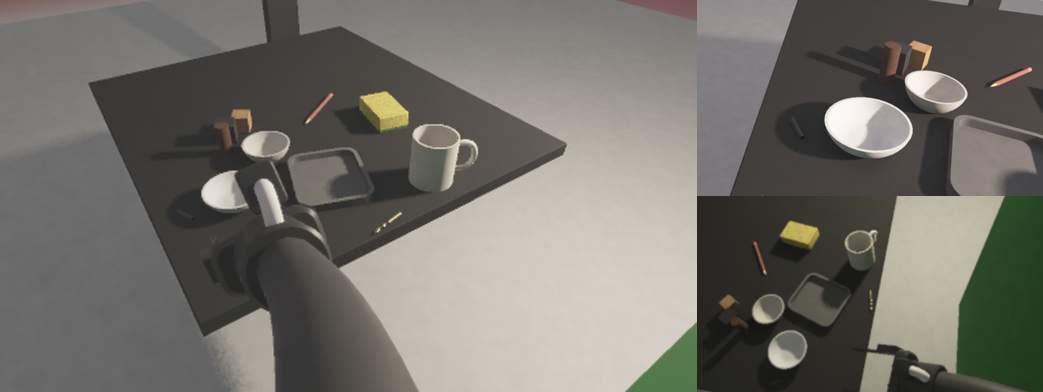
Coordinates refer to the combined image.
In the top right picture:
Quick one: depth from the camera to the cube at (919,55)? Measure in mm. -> 544 mm.
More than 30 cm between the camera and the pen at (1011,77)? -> Yep.
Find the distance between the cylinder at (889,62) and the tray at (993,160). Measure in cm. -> 19.4 cm.
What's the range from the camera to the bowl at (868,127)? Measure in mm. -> 398 mm.
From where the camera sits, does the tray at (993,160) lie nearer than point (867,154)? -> Nope.
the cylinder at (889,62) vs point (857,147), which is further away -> The cylinder at (889,62).
